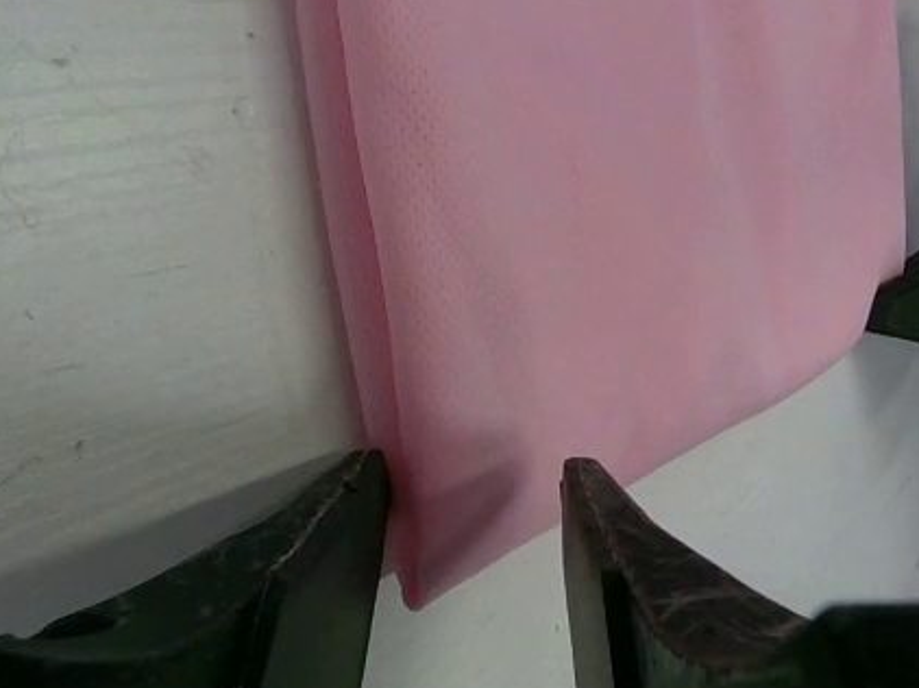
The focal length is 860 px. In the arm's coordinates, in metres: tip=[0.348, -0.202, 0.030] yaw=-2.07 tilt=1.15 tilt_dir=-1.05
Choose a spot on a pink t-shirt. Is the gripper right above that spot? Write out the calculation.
Pink t-shirt: at (471, 504)
Going straight down, the gripper lands at: (450, 475)
Offset right in the image ~ 0.005 m
Offset up in the image ~ -0.005 m
Image right, in the arm's axes = (cos(yaw), sin(yaw)) = (cos(-2.07), sin(-2.07)) = (-0.479, -0.878)
Image up, in the arm's axes = (-sin(yaw), cos(yaw)) = (0.878, -0.479)
Move = offset right * image right + offset up * image up = 0.005 * (-0.479, -0.878) + (-0.005) * (0.878, -0.479) = (-0.007, -0.002) m
New position = tip + move = (0.348, -0.202) + (-0.007, -0.002) = (0.341, -0.204) m
Length of the move = sqrt((-0.007)**2 + (-0.002)**2) = 0.007 m
Lined up (within 0.02 m)? 0.007 < 0.02, so yes
